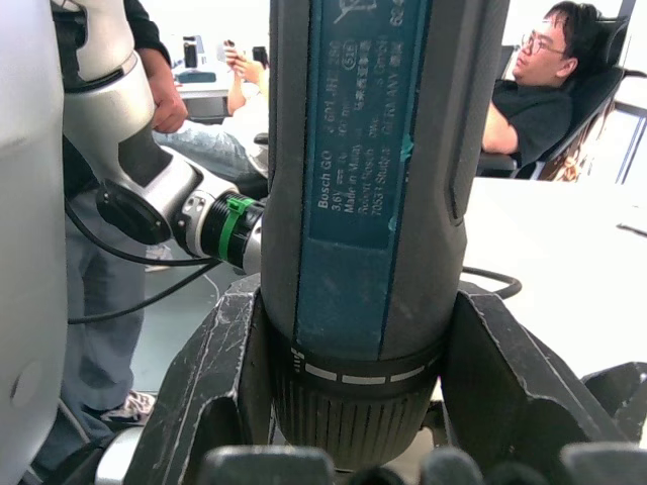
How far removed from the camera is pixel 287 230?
0.066 metres

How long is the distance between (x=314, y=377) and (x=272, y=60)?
5.6 centimetres

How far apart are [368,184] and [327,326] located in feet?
0.084

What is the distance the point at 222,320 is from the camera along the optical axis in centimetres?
7.1

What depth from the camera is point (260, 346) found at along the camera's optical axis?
73mm

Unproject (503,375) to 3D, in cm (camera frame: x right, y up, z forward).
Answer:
(2.7, -2.0, 6.1)

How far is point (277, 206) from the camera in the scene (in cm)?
6.7

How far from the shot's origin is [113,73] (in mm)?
249

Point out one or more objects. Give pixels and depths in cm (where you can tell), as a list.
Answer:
- handle (370, 201): 6.2 cm
- seated person (526, 105)

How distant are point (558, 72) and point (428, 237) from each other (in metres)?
1.419

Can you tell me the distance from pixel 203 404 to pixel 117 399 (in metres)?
1.070

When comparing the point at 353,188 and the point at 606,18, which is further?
the point at 606,18

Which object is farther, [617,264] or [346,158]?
[617,264]

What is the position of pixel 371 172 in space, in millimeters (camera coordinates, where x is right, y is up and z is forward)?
(7, 11, 61)

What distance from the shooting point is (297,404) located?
8.0cm

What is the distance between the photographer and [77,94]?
0.793 feet

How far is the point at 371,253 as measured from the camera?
0.208 feet

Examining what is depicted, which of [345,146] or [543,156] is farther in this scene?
[543,156]
